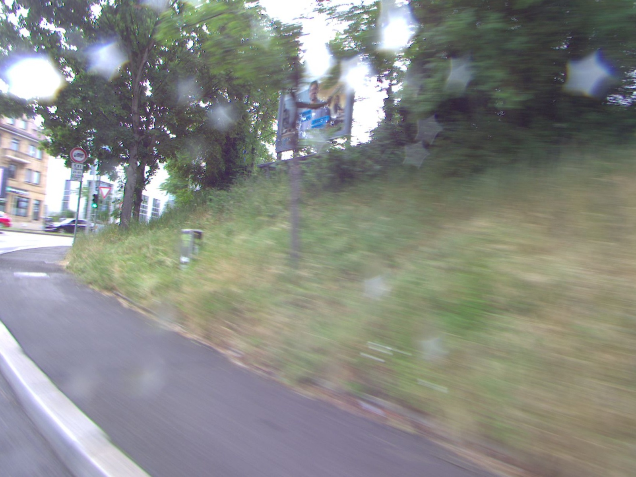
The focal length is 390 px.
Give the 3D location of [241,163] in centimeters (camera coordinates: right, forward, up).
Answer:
(-401, 2028, 372)

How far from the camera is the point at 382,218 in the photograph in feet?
24.2

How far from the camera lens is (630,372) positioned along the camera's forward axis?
3.36 m

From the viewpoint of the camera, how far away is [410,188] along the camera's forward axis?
8545 mm

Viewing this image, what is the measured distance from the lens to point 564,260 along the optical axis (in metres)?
4.47

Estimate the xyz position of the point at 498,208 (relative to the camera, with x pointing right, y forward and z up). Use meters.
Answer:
(2.93, 6.52, 0.47)

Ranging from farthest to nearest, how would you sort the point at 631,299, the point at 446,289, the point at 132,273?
the point at 132,273
the point at 446,289
the point at 631,299

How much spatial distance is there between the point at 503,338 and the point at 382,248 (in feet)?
9.24

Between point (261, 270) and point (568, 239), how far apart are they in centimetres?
437

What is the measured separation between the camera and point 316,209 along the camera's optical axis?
9935mm

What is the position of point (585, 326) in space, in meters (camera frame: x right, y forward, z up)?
(2.19, 3.30, -0.70)

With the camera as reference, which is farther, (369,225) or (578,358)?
(369,225)

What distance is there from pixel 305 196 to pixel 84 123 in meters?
9.94

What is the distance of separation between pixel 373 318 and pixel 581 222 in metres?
3.00

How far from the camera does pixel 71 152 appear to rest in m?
15.1

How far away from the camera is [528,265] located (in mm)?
4275

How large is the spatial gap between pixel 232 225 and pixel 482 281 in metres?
6.73

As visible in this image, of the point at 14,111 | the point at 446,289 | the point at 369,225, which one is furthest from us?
the point at 14,111

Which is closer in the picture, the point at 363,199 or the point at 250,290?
the point at 250,290

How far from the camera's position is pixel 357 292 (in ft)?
16.4

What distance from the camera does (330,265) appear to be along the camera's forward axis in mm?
6039

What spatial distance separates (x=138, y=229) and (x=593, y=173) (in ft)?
42.0

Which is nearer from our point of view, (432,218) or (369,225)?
(432,218)
